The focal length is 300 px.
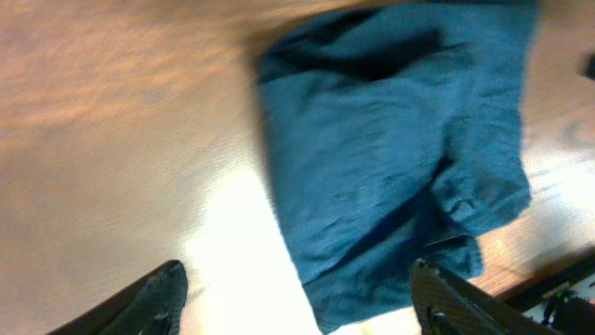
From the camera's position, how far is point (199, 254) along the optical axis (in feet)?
0.96

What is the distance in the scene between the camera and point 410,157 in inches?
10.19

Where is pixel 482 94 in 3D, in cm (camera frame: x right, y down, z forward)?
(19.3, -7.7, 31.5)

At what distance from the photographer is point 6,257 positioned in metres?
0.25

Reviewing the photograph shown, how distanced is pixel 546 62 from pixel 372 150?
289 millimetres

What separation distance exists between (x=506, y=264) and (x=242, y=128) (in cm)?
38.8

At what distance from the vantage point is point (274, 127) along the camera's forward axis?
21.5 centimetres

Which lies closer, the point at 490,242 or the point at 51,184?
the point at 51,184

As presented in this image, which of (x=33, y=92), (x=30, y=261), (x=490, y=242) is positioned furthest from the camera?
(x=490, y=242)

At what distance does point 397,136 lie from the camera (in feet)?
0.78

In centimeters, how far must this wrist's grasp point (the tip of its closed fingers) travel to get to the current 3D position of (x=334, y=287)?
18.9

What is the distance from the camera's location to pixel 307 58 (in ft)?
0.81

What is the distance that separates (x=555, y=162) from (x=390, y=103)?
0.31 meters

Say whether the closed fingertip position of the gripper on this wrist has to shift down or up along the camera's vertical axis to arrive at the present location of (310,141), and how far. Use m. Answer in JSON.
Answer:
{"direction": "up", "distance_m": 0.052}

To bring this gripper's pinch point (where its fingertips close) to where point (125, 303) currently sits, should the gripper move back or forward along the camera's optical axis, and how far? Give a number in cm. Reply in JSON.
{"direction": "back", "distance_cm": 3.1}

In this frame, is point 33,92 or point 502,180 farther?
point 502,180

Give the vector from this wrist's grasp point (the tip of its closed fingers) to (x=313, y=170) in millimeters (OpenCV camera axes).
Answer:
(11, -32, 129)

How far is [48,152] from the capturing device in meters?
0.25

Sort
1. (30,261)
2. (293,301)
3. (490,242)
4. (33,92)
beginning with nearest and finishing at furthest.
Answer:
(33,92) → (30,261) → (293,301) → (490,242)

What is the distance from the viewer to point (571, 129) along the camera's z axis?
0.38 metres

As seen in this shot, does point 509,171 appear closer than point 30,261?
No

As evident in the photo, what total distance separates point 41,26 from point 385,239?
0.33 meters

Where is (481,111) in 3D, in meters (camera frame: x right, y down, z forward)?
(0.195, -0.061, 0.323)

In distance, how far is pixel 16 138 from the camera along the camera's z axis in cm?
23.9

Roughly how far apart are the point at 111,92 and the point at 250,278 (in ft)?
0.71

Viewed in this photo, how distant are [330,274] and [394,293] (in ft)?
0.18

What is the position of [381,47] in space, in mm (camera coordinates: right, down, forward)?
(70, -103, 258)
